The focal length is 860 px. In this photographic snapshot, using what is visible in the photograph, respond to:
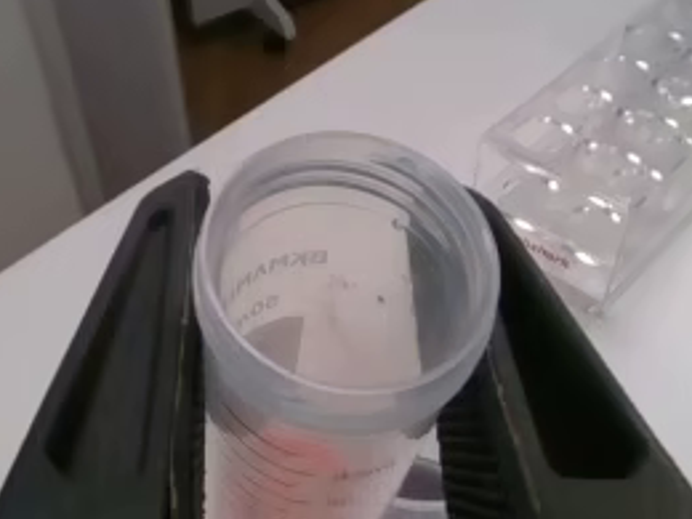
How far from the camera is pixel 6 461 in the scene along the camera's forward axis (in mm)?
384

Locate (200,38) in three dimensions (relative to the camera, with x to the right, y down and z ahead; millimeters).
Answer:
(-325, -492, 1879)

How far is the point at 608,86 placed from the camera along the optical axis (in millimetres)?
473

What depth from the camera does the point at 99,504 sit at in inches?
2.87

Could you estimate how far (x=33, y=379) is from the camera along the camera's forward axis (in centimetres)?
41.4

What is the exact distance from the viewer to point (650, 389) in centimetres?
42.1

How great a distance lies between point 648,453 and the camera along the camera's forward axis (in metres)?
0.085

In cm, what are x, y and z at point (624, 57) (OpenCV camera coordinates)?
(14.8, -11.0, 48.8)

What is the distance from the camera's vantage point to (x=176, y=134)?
1433 millimetres

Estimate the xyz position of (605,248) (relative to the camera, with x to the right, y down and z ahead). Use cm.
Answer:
(12.0, -0.5, 42.7)

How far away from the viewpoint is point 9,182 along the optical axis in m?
1.131

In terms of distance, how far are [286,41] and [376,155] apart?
5.930ft

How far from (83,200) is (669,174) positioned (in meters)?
0.912

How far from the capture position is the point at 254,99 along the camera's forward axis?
1725 millimetres
